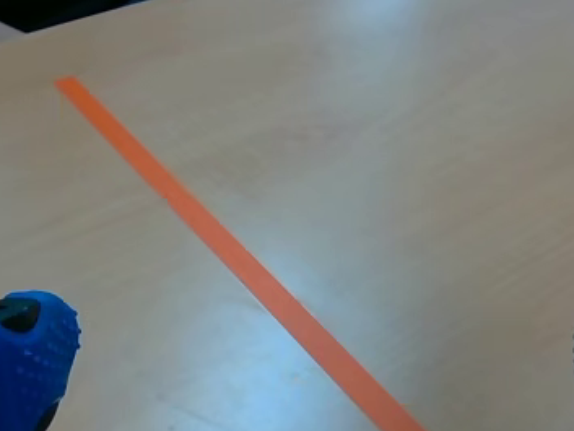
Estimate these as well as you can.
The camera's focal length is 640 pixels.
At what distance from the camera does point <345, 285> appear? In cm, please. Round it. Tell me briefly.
Looking through the camera, point <345, 285> is about 42 cm away.
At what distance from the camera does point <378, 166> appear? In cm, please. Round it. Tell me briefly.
Looking through the camera, point <378, 166> is about 51 cm away.
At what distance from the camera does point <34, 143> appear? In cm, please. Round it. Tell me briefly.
Looking through the camera, point <34, 143> is about 51 cm away.
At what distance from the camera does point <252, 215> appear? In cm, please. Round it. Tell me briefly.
Looking through the camera, point <252, 215> is about 46 cm away.
